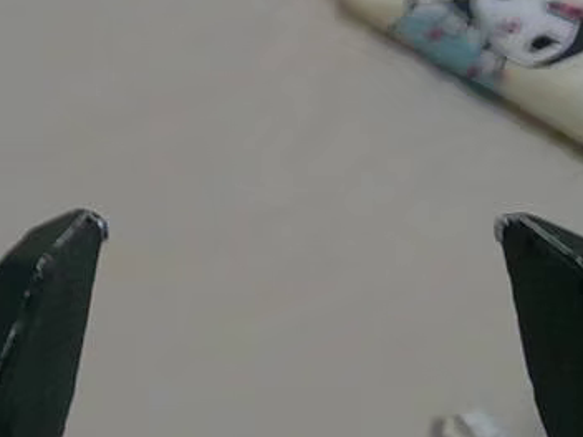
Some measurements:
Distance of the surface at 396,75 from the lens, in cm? 66.7 cm, roughly.
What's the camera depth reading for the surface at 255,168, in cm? I'd say 54.3 cm.
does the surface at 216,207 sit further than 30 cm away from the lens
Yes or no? Yes
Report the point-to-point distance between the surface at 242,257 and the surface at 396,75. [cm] Approximately 28.6 cm.
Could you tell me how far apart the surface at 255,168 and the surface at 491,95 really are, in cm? About 27.4 cm apart.
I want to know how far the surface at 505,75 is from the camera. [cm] That's 63.4 cm.
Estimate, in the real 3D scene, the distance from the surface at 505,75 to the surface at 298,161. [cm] I'd say 22.8 cm.
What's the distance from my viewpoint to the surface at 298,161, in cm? Depth: 55.7 cm.
